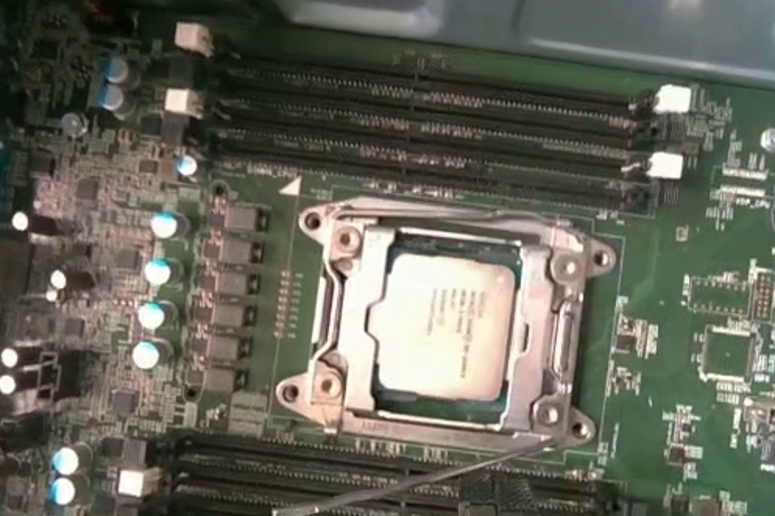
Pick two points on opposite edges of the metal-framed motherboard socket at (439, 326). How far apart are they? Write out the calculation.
True size ≈ 8.5 cm
Edges: (316, 311), (577, 344)
Size in the image = sqrt((577 - 316)^2 + (344 - 311)^2) = 263 px
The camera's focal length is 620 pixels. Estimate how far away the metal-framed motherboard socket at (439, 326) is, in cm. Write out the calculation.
Depth = focal length * true size / size in the image = 620 * 8.5 / 263 = 20.0 cm
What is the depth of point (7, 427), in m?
0.185
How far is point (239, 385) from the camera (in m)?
0.200
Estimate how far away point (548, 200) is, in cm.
20.3
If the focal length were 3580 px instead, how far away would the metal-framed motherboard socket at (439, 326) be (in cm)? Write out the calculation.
Depth = focal length * true size / size in the image = 3580 * 8.5 / 263 = 115.7 cm
